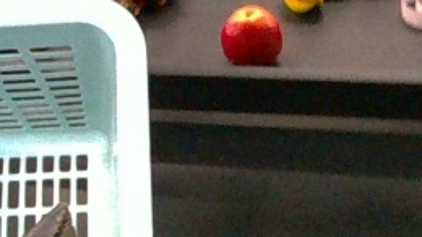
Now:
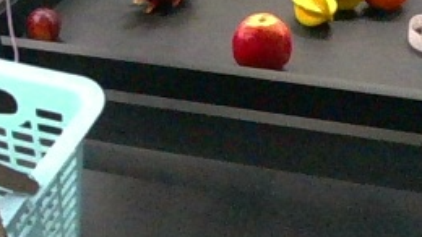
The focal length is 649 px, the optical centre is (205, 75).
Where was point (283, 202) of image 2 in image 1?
[282, 205]
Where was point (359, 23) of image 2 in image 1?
[351, 3]
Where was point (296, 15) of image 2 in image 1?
[285, 2]
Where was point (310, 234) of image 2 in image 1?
out of view
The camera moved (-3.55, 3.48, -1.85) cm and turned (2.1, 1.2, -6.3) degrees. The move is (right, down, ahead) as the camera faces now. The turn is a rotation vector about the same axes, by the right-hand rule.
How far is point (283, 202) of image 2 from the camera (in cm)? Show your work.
In image 1: (282, 205)
Lens distortion: small
Corrected for the turn = (282, 205) rotated by (-2.1, -1.2, 6.3) degrees = (253, 237)
Shift in y = 237 − 202 = 35 px
Pixels from centre = 237 − 75 = 162 px
Depth = (focal length × move down − pixels from centre × move ahead) ÷ shift = (649 × 3.48 − 162 × (-1.85)) ÷ 35 = (2258.52 − (-299.7)) ÷ 35 = 2558.22 ÷ 35 = 73.1 cm
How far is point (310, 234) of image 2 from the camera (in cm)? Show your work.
In image 1: out of view, so can't triangulate
Depth by eye ≈ 69.6 cm
